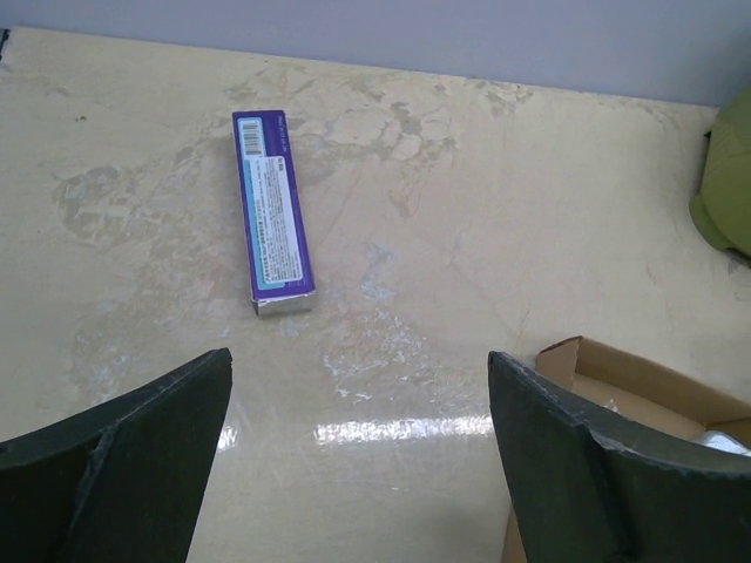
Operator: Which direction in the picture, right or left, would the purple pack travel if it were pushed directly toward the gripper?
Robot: right
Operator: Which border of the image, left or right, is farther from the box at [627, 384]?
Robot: left
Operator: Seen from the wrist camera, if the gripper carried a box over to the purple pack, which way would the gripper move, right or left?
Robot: left
